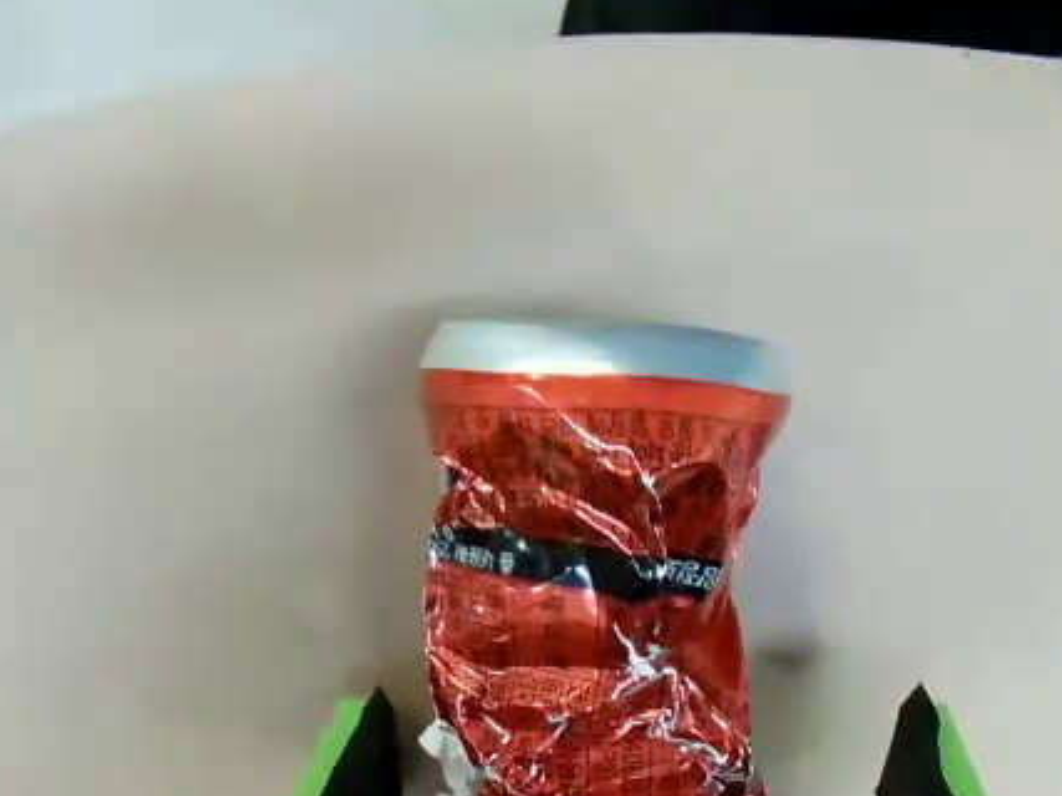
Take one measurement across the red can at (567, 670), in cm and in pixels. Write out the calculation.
True size ≈ 4.4 cm
Edge pixels: (428, 668), (746, 674)
Size in the image = √((746 − 428)² + (674 − 668)²) = 318 px
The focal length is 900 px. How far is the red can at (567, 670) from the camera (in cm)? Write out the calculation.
Distance = focal length × true size ÷ size in the image = 900 × 4.4 ÷ 318 = 12.5 cm
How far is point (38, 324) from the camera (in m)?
0.13
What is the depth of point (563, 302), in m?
0.14
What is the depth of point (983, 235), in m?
0.16
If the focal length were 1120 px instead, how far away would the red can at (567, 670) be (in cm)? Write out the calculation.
Distance = focal length × true size ÷ size in the image = 1120 × 4.4 ÷ 318 = 15.5 cm
